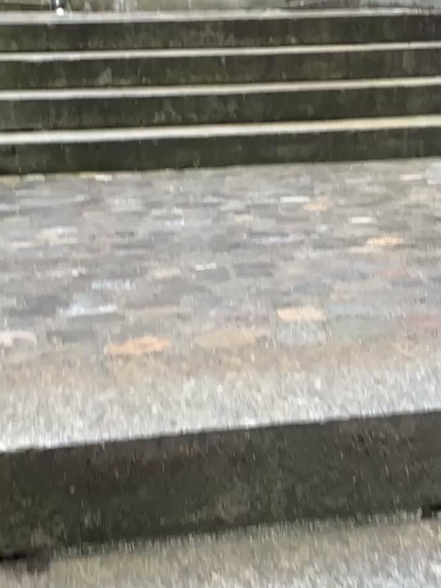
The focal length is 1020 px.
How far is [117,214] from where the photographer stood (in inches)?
128

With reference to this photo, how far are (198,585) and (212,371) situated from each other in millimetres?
420

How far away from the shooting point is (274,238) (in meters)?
2.84

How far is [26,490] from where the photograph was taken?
55.1 inches

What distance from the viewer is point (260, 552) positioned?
1.47 metres

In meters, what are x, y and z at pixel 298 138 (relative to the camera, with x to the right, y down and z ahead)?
(0.34, -0.68, 4.42)

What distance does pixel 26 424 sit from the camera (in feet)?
4.96

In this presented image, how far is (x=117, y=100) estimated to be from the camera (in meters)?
4.51

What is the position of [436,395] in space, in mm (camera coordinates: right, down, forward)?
(331, 155, 1597)

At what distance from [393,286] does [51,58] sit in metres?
2.89

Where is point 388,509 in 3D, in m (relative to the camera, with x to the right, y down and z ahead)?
(0.25, 0.32, 1.55)

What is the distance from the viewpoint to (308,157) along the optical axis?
4.29 m

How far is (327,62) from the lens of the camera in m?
4.96

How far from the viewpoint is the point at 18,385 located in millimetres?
1662
